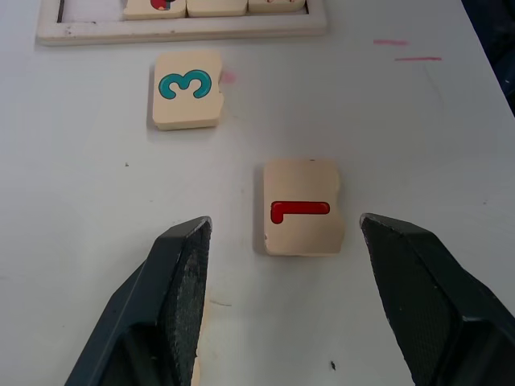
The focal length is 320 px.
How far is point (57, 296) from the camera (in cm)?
10.1
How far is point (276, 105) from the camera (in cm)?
13.2
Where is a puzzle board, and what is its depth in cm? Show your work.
Pixel: (68, 22)
Opposite edges: (39, 22), (326, 22)
Size in pixels = 326 - 39 = 287 px
Real size: about 12.9 cm
Distance = focal length * real size / size in pixels = 320 * 12.9 / 287 = 14.4 cm
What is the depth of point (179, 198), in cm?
11.6
